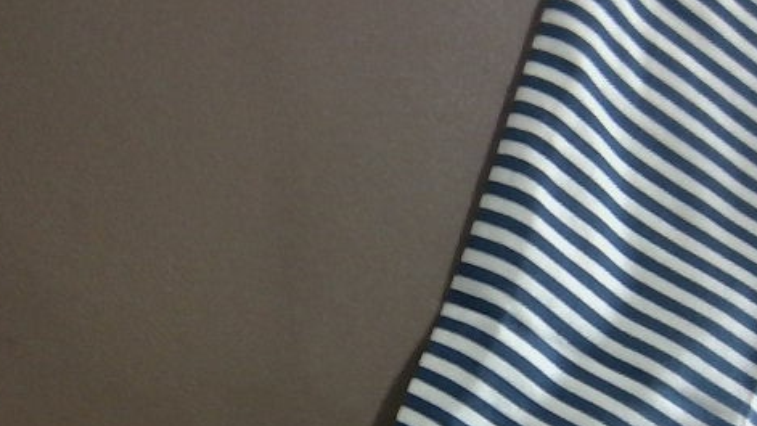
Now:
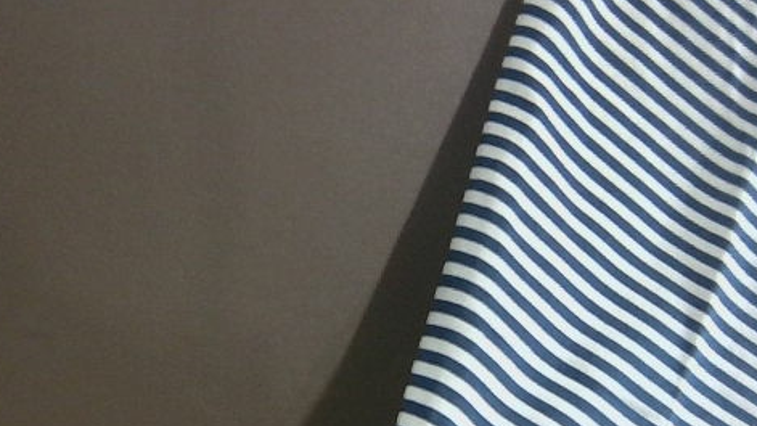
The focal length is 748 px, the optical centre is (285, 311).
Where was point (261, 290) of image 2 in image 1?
[268, 279]
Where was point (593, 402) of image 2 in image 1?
[648, 400]
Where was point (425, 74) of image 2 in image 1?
[452, 29]
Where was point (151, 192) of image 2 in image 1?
[139, 167]
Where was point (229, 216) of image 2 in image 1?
[229, 194]
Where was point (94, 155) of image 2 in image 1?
[70, 125]
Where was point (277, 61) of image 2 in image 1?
[282, 15]
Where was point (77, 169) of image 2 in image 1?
[52, 142]
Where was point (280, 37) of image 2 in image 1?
out of view
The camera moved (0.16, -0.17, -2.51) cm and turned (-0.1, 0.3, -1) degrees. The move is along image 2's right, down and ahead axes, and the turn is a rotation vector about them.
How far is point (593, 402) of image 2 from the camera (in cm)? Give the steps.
Match in image 1: (648, 400)
Lens distortion: small
Corrected for the turn = (648, 400) rotated by (0.1, -0.3, 1) degrees = (642, 405)
Disparity in x = 642 - 593 = 49 px
Pixels from centre = 642 - 285 = 357 px
Depth = (focal length * move right - pixels from centre * move ahead) / disparity = (748 * 0.16 - 357 * (-2.51)) / 49 = (119.68 - (-896.07)) / 49 = 1015.75 / 49 = 20.7 cm
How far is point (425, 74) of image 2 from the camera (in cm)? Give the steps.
Match in image 1: (452, 29)
Lens distortion: small
Corrected for the turn = (452, 29) rotated by (0.1, -0.3, 1) degrees = (453, 31)
Disparity in y = 31 - 74 = -43 px
Pixels from centre = 31 - 311 = -280 px
Depth = (focal length * move down - pixels from centre * move ahead) / disparity = (748 * (-0.17) - (-280) * (-2.51)) / (-43) = (-127.16 - 702.8) / (-43) = -829.96 / (-43) = 19.3 cm
